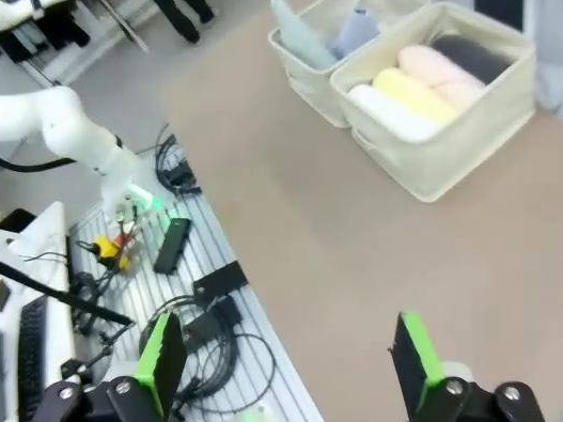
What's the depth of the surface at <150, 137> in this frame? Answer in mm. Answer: 2548
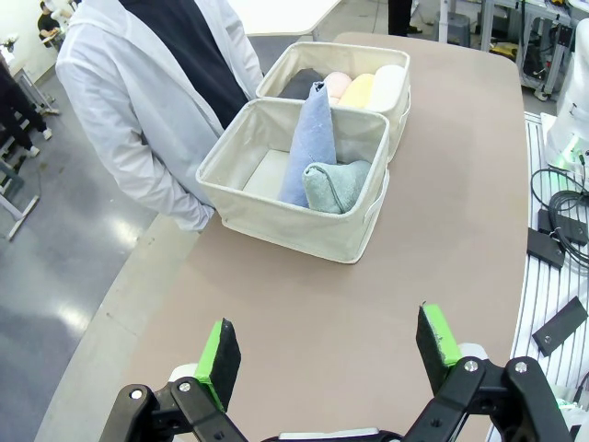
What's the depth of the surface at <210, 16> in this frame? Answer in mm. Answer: 633
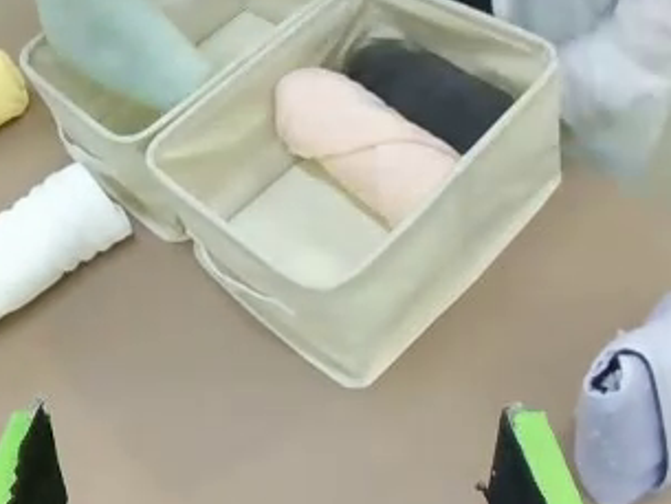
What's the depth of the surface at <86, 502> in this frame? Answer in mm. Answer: 600
